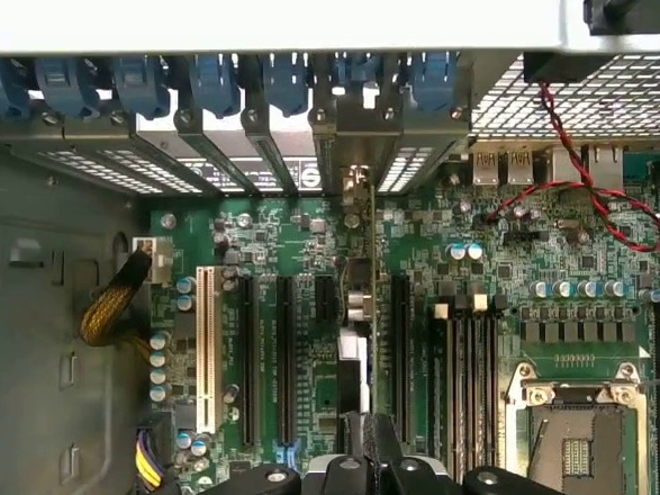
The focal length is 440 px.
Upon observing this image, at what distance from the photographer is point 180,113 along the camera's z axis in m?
0.134

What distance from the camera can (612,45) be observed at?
9.3 cm

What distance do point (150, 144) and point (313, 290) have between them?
0.397 ft

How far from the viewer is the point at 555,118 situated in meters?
0.129

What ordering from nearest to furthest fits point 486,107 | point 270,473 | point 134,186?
point 270,473, point 486,107, point 134,186

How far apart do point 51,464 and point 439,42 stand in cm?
19.9

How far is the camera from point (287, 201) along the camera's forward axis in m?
0.245

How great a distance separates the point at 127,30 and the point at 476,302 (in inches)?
7.35

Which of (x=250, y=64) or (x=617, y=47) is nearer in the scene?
(x=617, y=47)

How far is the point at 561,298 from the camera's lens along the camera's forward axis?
239 mm

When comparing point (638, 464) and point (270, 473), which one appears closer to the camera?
point (270, 473)

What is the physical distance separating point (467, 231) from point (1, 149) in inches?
8.16

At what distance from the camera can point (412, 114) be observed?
13.4cm

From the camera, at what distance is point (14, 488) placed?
0.149 meters

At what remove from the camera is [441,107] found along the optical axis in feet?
0.435

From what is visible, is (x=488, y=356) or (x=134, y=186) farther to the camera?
(x=488, y=356)

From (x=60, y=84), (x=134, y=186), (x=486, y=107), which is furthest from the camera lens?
(x=134, y=186)

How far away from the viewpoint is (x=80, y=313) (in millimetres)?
191

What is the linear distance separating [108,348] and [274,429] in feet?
0.313

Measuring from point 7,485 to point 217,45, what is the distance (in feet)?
0.520

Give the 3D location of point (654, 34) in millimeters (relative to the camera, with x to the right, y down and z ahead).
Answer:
(68, -45, 93)

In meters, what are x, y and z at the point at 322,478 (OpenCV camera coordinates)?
(-0.002, 0.050, 0.094)

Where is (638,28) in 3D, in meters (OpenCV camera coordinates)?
(0.065, -0.046, 0.093)
